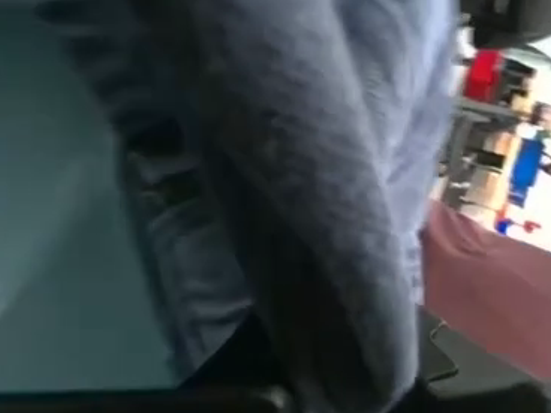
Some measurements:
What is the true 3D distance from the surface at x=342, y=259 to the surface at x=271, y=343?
roughly 16 millimetres
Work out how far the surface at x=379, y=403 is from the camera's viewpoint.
It's about 73 millimetres away.
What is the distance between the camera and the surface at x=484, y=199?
Roughly 3536 millimetres.
